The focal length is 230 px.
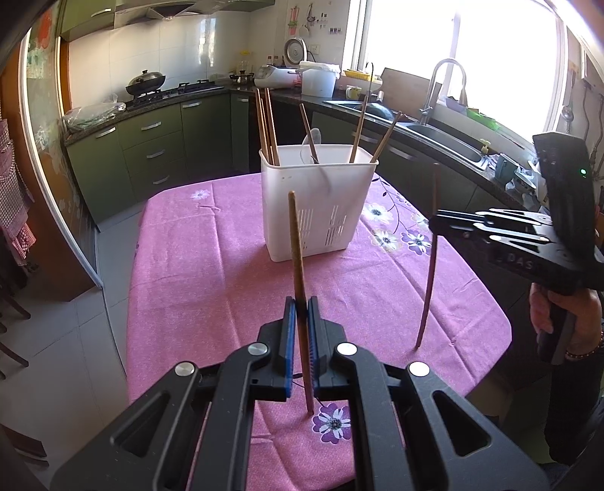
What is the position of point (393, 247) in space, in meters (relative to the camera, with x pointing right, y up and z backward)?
(0.168, -0.001, -0.396)

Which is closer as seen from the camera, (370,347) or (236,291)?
(370,347)

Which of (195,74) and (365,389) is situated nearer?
(365,389)

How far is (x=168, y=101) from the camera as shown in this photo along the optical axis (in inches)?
45.60

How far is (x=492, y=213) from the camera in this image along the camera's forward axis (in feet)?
0.550

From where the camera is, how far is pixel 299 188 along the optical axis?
0.261m

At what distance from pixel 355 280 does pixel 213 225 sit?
262 millimetres

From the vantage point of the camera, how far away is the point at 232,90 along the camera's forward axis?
137.9 centimetres

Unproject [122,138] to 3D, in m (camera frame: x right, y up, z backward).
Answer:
(-1.184, 0.727, -1.081)

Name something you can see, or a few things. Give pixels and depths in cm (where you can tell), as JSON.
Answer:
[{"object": "upright wooden chopstick", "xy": [296, 246]}, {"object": "table", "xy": [196, 264], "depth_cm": 33.2}, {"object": "white slotted utensil holder", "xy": [315, 204], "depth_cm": 28.7}, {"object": "sink counter", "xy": [433, 132], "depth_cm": 94.1}]

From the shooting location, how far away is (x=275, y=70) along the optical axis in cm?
117.4

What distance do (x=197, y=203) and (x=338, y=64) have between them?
1.556 metres

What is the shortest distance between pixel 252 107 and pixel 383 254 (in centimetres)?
141.1

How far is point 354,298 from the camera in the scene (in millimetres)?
315

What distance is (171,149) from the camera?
4.642 ft

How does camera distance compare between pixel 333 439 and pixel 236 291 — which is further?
pixel 236 291

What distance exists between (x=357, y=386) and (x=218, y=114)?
6.223 ft

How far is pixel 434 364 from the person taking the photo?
0.799ft
